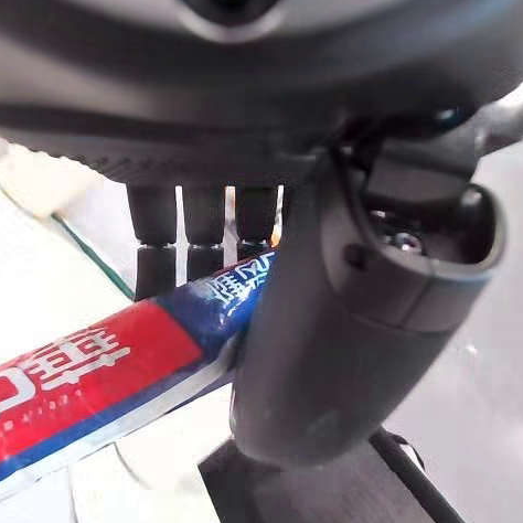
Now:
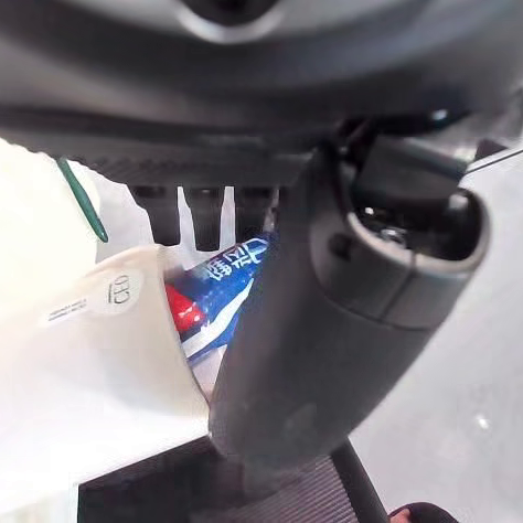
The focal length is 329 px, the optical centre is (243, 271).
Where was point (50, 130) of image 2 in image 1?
on the gripper
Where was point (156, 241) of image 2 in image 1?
moved
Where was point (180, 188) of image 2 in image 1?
on the gripper
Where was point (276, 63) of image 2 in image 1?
on the gripper
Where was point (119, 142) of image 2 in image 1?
on the gripper
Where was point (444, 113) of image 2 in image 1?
on the gripper
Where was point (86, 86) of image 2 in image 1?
on the gripper
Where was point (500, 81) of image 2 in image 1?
on the gripper
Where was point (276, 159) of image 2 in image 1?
on the gripper
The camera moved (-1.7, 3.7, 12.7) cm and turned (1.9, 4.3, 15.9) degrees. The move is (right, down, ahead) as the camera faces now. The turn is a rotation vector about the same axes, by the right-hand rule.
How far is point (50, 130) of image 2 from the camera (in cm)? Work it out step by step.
Same point in image 1: it moves with the camera, so can't triangulate
Depth by eye ≈ 5.2 cm
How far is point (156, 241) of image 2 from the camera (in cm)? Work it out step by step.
Same point in image 1: it moved, so can't triangulate
Depth by eye ≈ 5.7 cm
